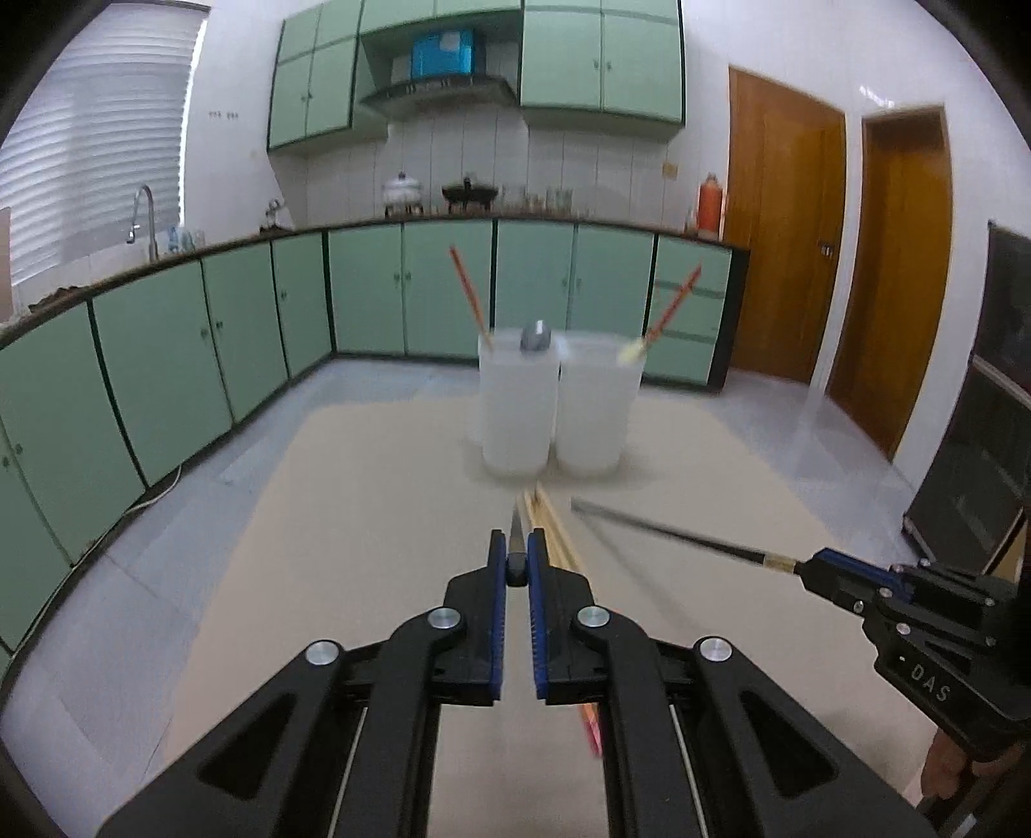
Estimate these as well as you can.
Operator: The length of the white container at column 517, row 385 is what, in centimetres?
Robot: 14.6
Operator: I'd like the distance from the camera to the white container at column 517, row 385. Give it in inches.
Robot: 13.2
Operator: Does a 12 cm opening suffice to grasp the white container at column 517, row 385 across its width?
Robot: yes
